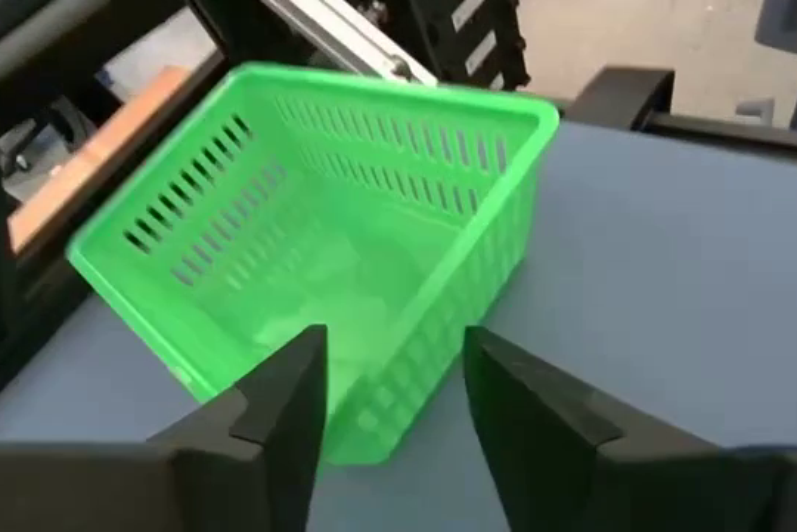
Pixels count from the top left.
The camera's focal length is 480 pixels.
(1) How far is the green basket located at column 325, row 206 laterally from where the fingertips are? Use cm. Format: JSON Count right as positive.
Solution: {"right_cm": -2}
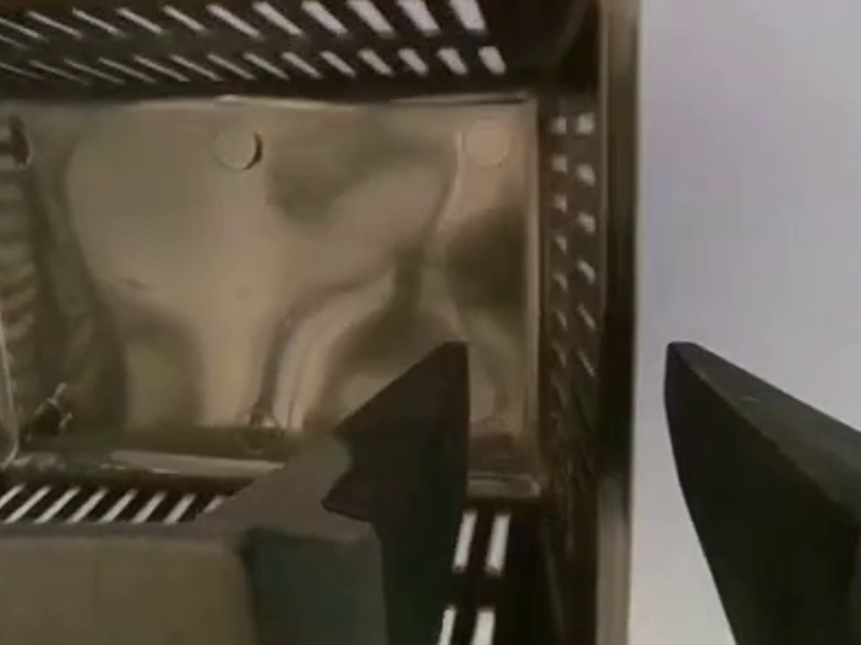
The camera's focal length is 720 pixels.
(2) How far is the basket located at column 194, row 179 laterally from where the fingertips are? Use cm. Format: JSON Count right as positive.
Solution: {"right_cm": -8}
